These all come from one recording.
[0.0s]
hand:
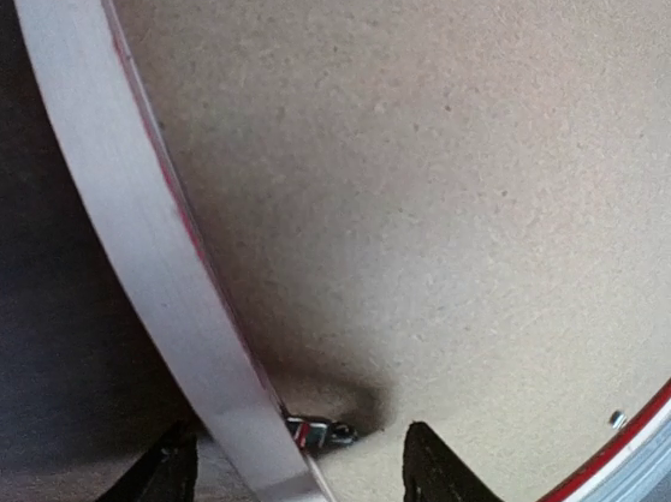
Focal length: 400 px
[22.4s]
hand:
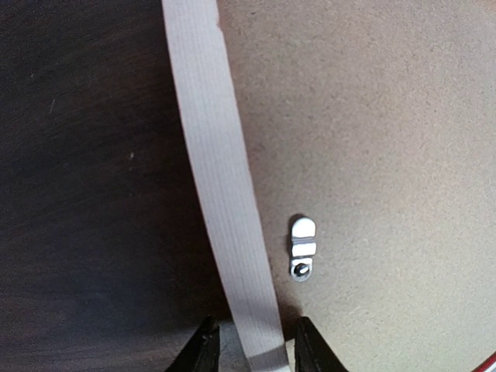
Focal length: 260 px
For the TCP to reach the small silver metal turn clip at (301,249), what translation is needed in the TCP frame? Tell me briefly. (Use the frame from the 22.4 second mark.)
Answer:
It needs 1.7 centimetres to the right, 3.2 centimetres up and 1.1 centimetres forward.
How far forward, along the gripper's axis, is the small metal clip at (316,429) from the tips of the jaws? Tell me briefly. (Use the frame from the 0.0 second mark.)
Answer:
Estimated 0.9 centimetres.
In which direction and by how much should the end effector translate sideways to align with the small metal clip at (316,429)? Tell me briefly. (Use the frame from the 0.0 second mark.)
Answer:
It comes to 0.5 centimetres to the right.
